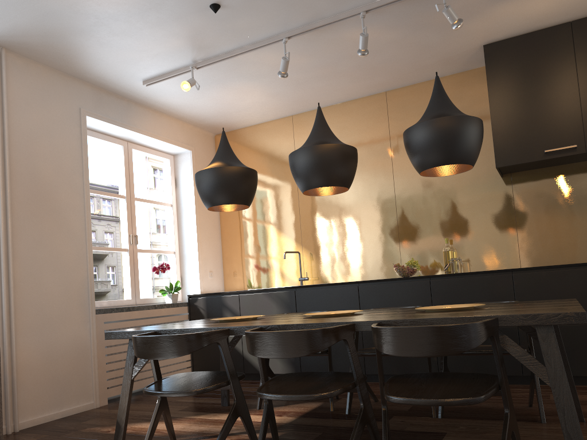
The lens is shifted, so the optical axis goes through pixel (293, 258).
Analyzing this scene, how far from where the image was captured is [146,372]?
473 cm

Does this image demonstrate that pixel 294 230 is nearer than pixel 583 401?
No

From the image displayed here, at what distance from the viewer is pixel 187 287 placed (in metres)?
5.63

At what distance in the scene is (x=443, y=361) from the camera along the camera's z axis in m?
3.18

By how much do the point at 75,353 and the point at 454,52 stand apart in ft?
13.3

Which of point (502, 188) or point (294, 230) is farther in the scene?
point (294, 230)

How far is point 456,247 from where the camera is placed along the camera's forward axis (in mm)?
4772

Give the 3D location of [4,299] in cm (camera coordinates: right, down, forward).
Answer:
(-203, 29, 356)

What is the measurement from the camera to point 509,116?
163 inches

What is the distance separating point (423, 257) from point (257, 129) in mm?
2419

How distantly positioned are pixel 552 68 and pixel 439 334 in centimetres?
318

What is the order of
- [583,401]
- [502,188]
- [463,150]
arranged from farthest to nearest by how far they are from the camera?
[502,188], [583,401], [463,150]

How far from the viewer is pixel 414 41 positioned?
412 cm

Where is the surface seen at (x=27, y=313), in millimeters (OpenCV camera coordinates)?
(-1965, 406, 3742)

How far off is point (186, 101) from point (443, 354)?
4.01 m

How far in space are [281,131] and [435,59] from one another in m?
1.86

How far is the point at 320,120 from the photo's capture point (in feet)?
9.83

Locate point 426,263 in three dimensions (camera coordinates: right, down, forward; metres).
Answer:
(1.29, 0.05, 4.90)

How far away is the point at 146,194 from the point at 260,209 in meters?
17.7

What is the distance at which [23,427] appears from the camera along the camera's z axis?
3624mm

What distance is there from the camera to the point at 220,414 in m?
3.62

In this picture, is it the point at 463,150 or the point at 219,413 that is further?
the point at 219,413

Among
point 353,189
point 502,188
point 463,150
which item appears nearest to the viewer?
point 463,150
